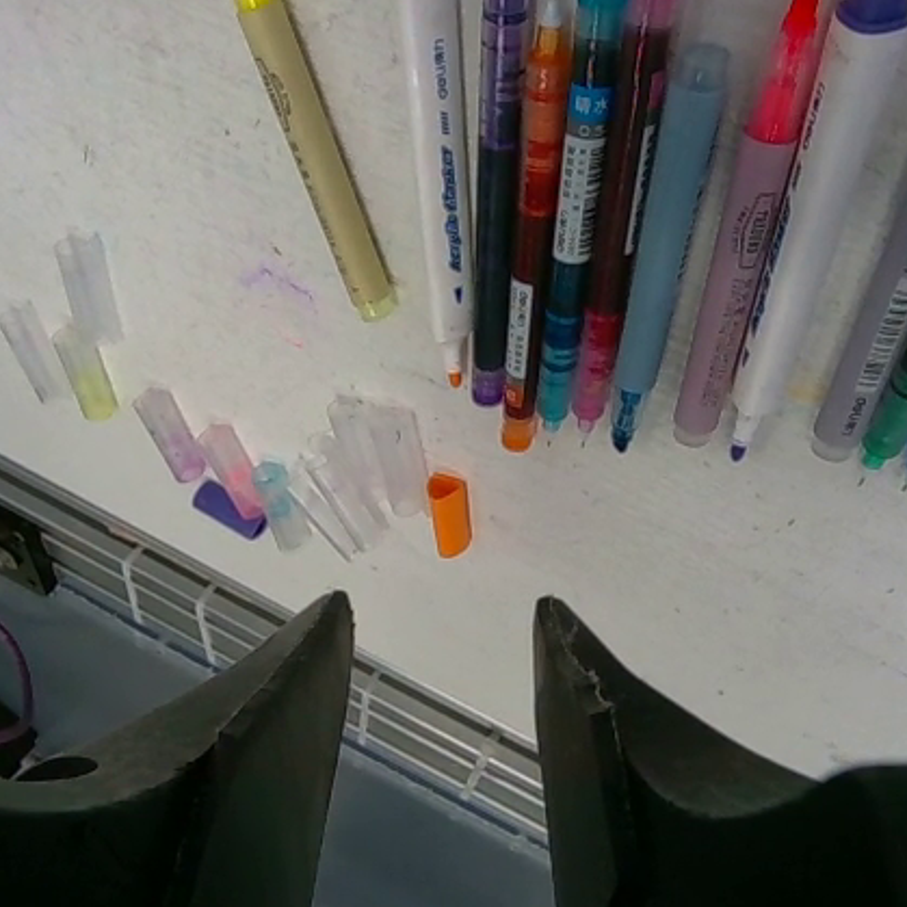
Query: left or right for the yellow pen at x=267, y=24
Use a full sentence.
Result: Relative to the gripper, the yellow pen at x=267, y=24 is on the left.
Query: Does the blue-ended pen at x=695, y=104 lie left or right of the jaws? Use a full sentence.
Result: The side of the gripper that the blue-ended pen at x=695, y=104 is on is the right.
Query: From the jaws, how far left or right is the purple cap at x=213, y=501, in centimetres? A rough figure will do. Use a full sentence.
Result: Relative to the jaws, the side-to-side position of the purple cap at x=213, y=501 is 10 cm left.
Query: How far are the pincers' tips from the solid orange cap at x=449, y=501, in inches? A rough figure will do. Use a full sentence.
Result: The straight-line distance between the gripper tips and the solid orange cap at x=449, y=501 is 5 in.
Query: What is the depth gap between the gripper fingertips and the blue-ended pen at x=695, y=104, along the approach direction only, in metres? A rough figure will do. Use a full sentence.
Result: Depth-wise, along the approach, the blue-ended pen at x=695, y=104 lies in front of the fingers by 0.08 m.
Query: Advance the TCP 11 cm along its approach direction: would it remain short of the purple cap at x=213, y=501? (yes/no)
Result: Yes.
